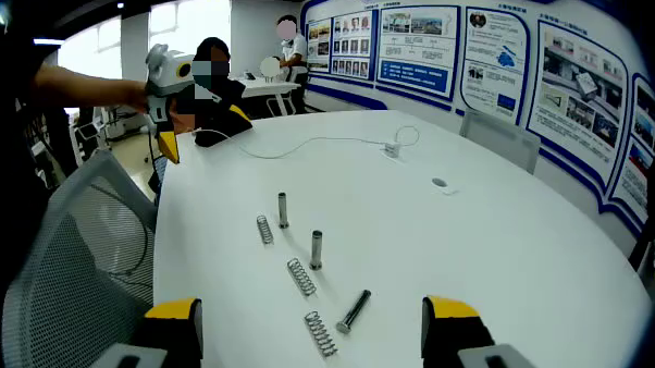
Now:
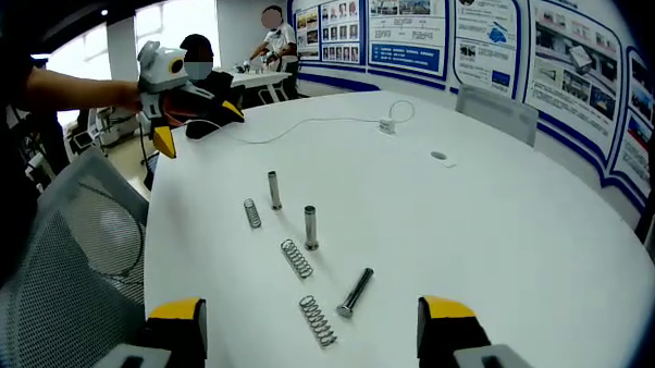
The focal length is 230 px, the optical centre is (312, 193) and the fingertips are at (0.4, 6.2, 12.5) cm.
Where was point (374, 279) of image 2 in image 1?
[371, 300]
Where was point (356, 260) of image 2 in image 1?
[356, 281]
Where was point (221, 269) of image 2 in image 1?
[229, 280]
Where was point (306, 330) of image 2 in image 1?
[309, 342]
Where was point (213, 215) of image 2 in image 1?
[222, 227]
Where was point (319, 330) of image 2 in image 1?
[322, 342]
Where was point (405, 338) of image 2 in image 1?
[400, 353]
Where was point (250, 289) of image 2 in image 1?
[257, 301]
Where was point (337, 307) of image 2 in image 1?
[337, 323]
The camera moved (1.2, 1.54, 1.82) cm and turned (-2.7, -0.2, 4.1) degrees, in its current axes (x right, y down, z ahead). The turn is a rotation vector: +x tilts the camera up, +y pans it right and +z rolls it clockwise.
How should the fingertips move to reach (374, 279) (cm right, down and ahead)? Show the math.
In image 1: (371, 300)
Lens distortion: small
With the camera's turn undone = (371, 300) rotated by (2.7, 0.2, -4.1) degrees = (378, 283)
Shift in x = 378 - 374 = 4 px, too small to triangulate
Estimated depth ≈ 22.7 cm
Right of the camera ≈ 6.6 cm
Down from the camera ≈ 9.2 cm
Offset = (right, down, depth) - fingertips = (6.6, 9.2, 22.7) - (0.4, 6.2, 12.5) = (6.2, 3.0, 10.2) cm
Between the fingers? no
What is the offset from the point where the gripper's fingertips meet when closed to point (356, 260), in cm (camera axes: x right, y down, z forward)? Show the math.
In image 1: (356, 281)
Lens distortion: small
With the camera's turn undone = (356, 281) rotated by (2.7, 0.2, -4.1) degrees = (362, 266)
Shift in x = 362 - 356 = 6 px, too small to triangulate
Estimated depth ≈ 25.1 cm
Right of the camera ≈ 4.9 cm
Down from the camera ≈ 7.7 cm
Offset = (right, down, depth) - fingertips = (4.9, 7.7, 25.1) - (0.4, 6.2, 12.5) = (4.5, 1.5, 12.6) cm
Between the fingers? no
